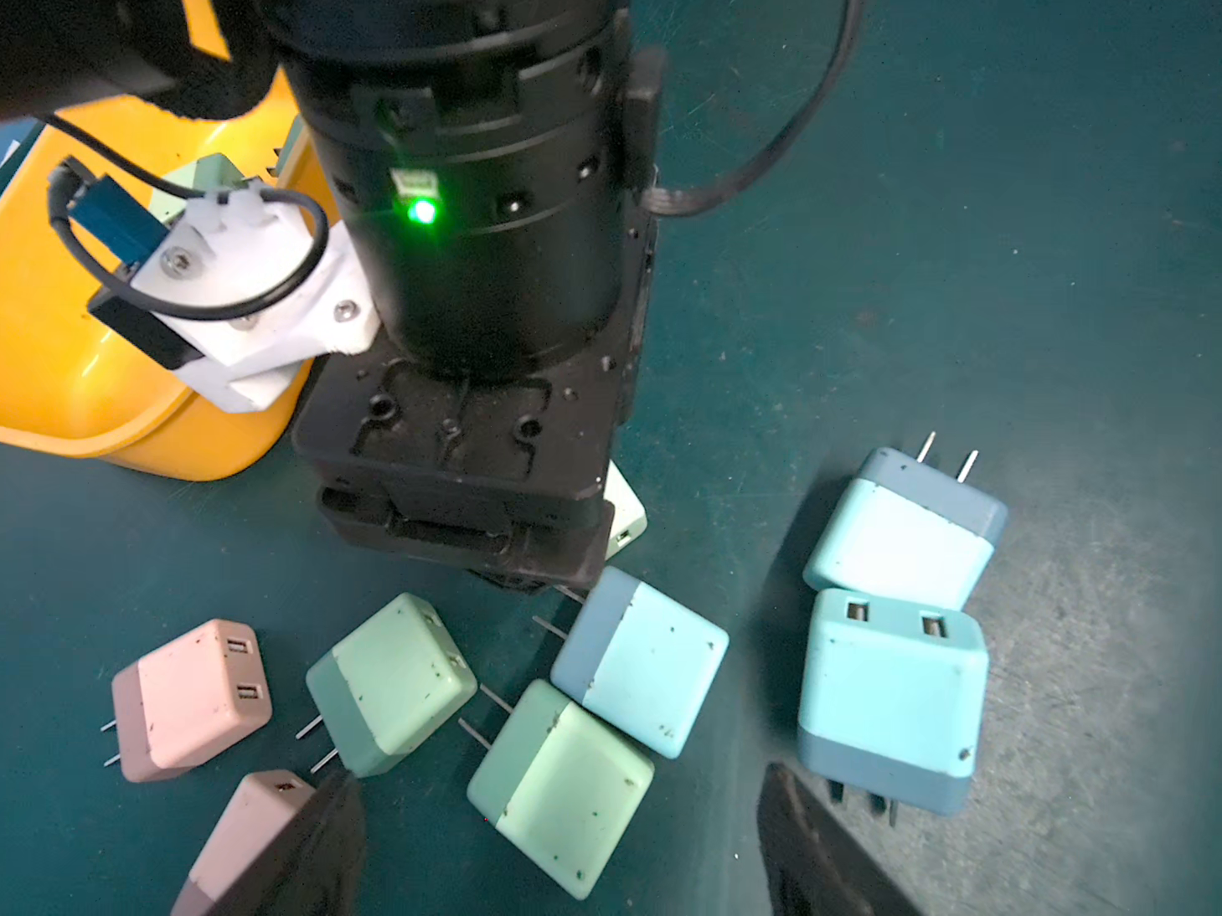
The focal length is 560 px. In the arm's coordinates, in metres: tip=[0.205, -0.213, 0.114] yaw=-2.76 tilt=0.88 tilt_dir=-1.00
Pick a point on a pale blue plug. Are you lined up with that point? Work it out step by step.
Pale blue plug: pixel (644, 665)
Spot straight below the gripper: (619, 730)
Error right in the picture ≈ 0.009 m
Error up in the picture ≈ 0.017 m
Picture right, in the arm's axes = (cos(yaw), sin(yaw)) = (cos(-2.76), sin(-2.76)) = (-0.928, -0.372)
Picture up, in the arm's axes = (-sin(yaw), cos(yaw)) = (0.372, -0.928)
Move = error right × picture right + error up × picture up = 0.009 × (-0.928, -0.372) + 0.017 × (0.372, -0.928) = (-0.002, -0.019) m
Target = tip + move = (0.205, -0.213) + (-0.002, -0.019) = (0.203, -0.232) m
Distance to move = √((-0.002)² + (-0.019)²) = 0.019 m
Lined up (within 0.02 m)? 0.019 < 0.02, so yes
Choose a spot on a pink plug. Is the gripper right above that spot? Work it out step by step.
Pink plug: pixel (192, 699)
Spot straight below the gripper: (619, 730)
Error right in the picture ≈ -0.149 m
Error up in the picture ≈ 0.009 m
Picture right, in the arm's axes = (cos(yaw), sin(yaw)) = (cos(-2.76), sin(-2.76)) = (-0.928, -0.372)
Picture up, in the arm's axes = (-sin(yaw), cos(yaw)) = (0.372, -0.928)
Move = error right × picture right + error up × picture up = -0.149 × (-0.928, -0.372) + 0.009 × (0.372, -0.928) = (0.142, 0.047) m
Target = tip + move = (0.205, -0.213) + (0.142, 0.047) = (0.347, -0.166) m
Distance to move = √(0.142² + 0.047²) = 0.150 m
Lined up (within 0.02 m)? 0.150 ≥ 0.02, so no
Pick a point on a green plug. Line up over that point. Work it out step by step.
Green plug: pixel (392, 682)
Spot straight below the gripper: (619, 730)
Error right in the picture ≈ -0.073 m
Error up in the picture ≈ 0.013 m
Picture right, in the arm's axes = (cos(yaw), sin(yaw)) = (cos(-2.76), sin(-2.76)) = (-0.928, -0.372)
Picture up, in the arm's axes = (-sin(yaw), cos(yaw)) = (0.372, -0.928)
Move = error right × picture right + error up × picture up = -0.073 × (-0.928, -0.372) + 0.013 × (0.372, -0.928) = (0.073, 0.015) m
Target = tip + move = (0.205, -0.213) + (0.073, 0.015) = (0.278, -0.198) m
Distance to move = √(0.073² + 0.015²) = 0.075 m
Lined up before moving (within 0.02 m)? 0.075 ≥ 0.02, so no
